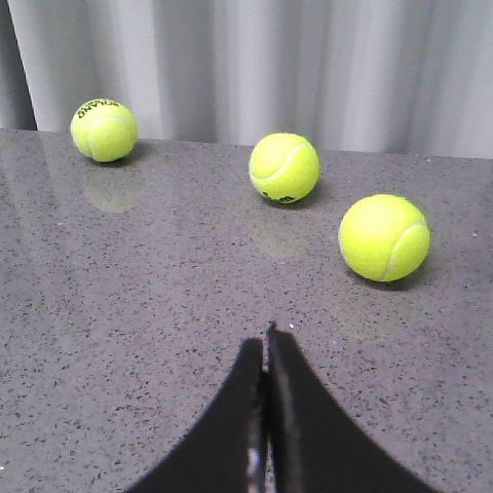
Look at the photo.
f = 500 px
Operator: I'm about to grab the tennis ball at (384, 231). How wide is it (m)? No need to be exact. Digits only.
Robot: 0.06
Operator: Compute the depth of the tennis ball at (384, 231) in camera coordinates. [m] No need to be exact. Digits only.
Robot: 0.36
